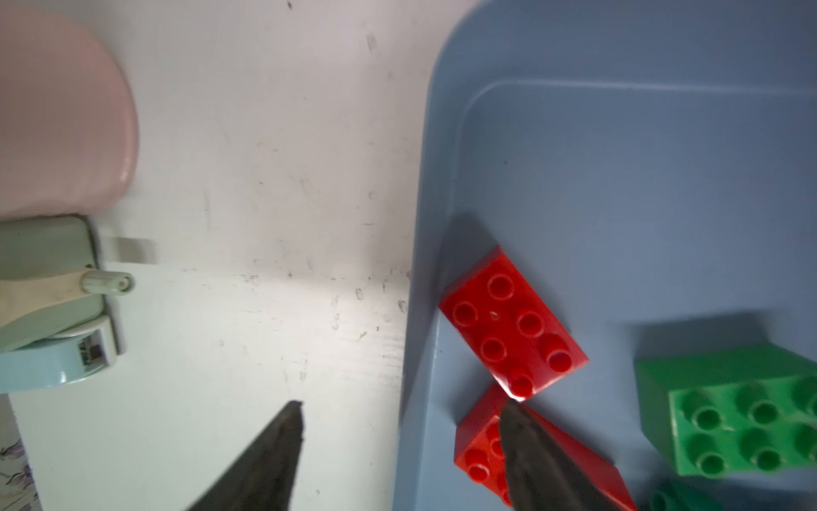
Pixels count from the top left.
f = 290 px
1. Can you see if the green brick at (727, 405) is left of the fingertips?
no
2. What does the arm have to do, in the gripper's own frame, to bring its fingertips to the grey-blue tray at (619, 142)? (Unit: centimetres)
right 8.1 centimetres, up 7.4 centimetres and forward 5.0 centimetres
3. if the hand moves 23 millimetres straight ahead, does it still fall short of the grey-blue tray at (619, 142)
yes
